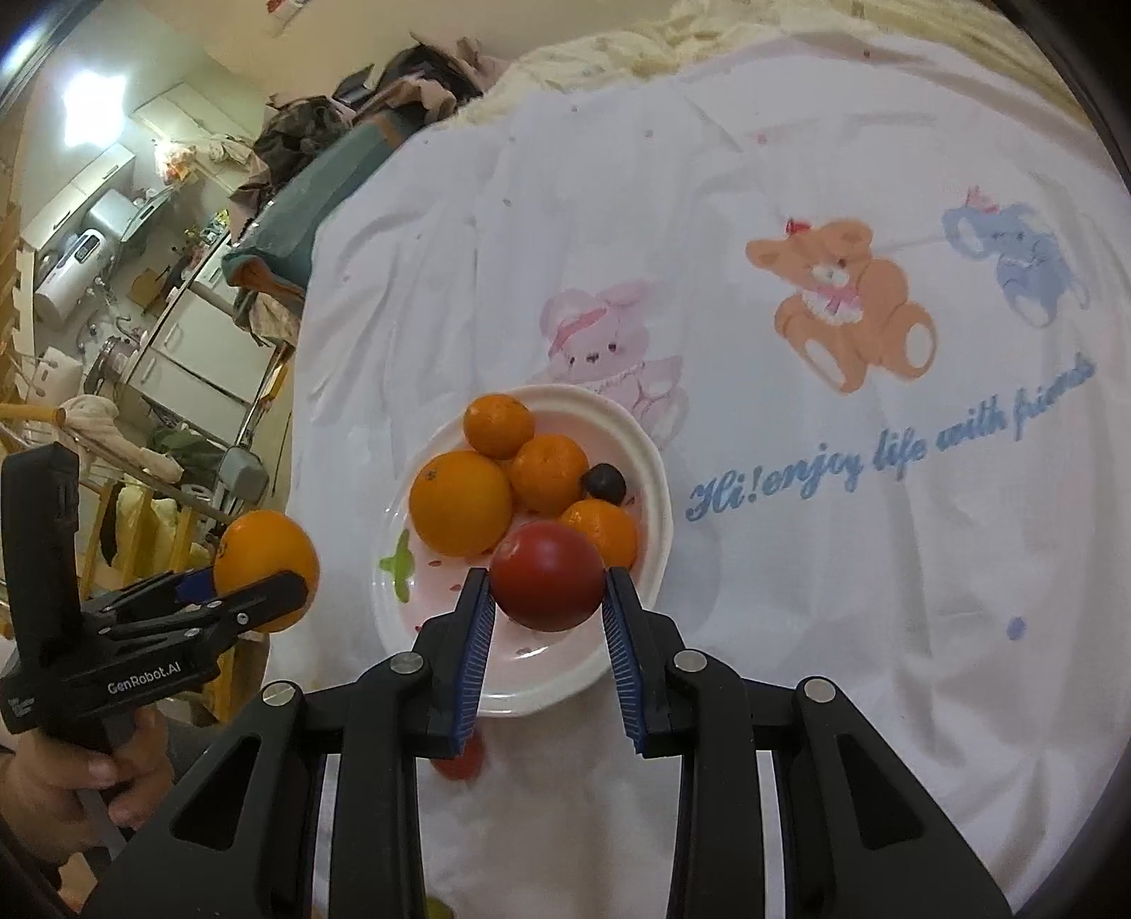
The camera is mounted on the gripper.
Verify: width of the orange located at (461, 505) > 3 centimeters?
yes
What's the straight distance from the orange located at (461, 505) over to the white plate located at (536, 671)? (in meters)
0.097 meters
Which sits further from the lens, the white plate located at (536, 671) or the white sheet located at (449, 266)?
the white sheet
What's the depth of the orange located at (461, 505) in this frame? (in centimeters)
23.4 centimeters
